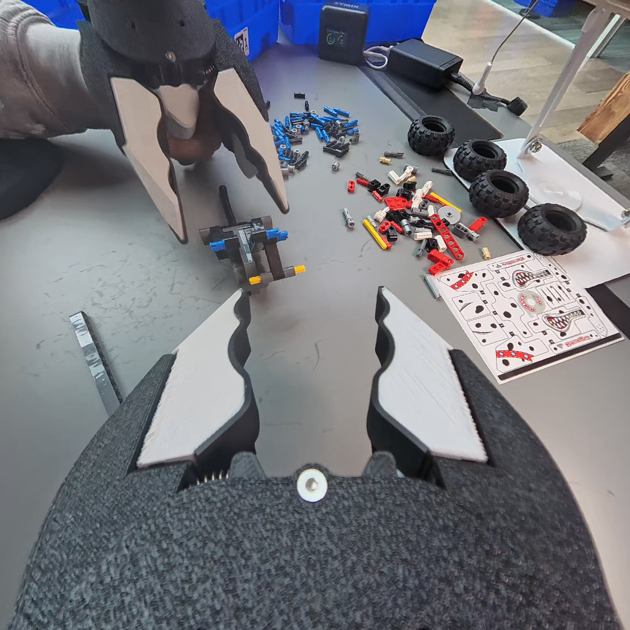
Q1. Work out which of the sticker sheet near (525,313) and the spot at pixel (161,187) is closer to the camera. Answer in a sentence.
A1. Of the sticker sheet near (525,313) and the spot at pixel (161,187), nearest the camera position is the spot at pixel (161,187).

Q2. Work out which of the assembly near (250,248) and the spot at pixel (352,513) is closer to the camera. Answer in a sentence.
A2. Of the assembly near (250,248) and the spot at pixel (352,513), nearest the camera position is the spot at pixel (352,513).

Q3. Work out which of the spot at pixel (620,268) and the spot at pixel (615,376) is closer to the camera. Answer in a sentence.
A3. Of the spot at pixel (620,268) and the spot at pixel (615,376), nearest the camera position is the spot at pixel (615,376).

